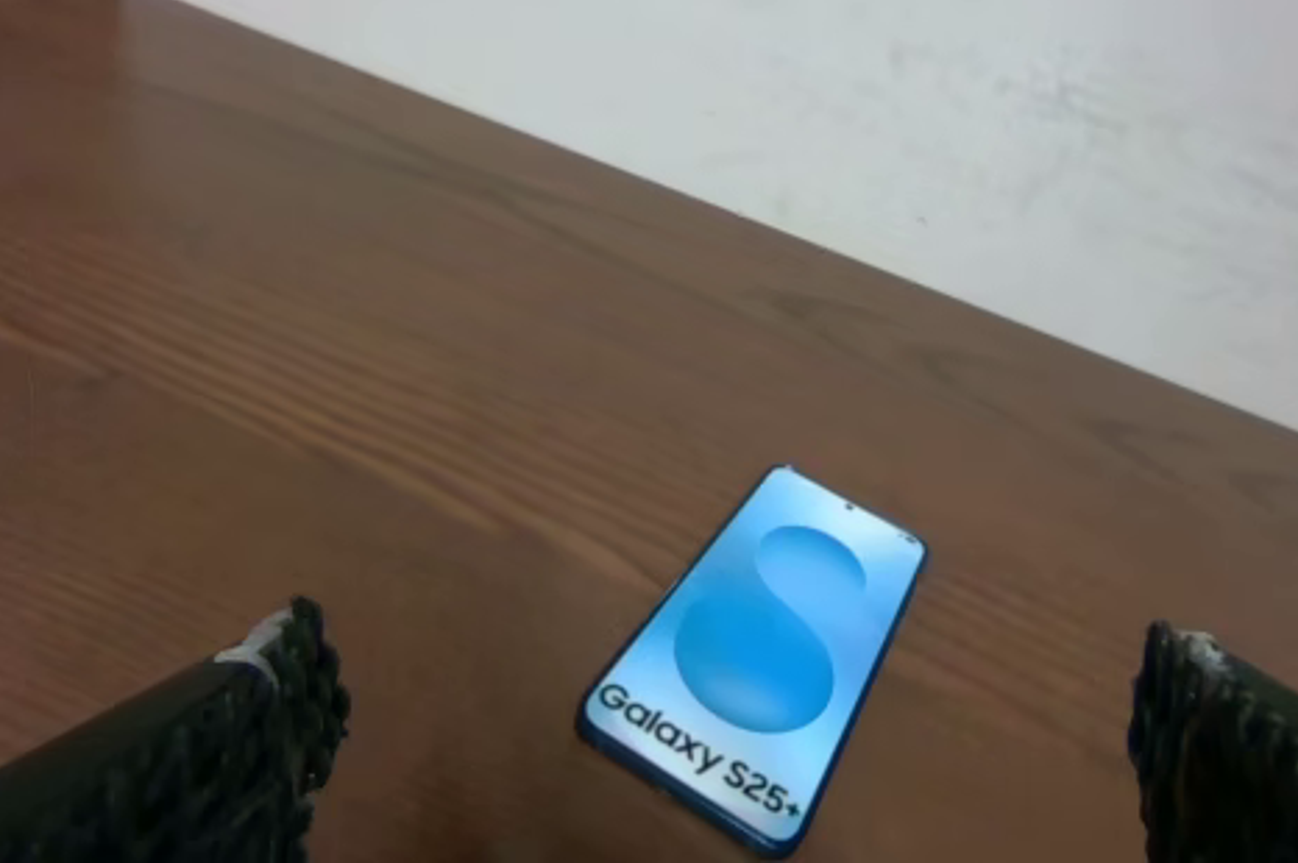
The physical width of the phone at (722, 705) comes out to 7.4 cm.
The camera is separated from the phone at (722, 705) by 28.1 cm.
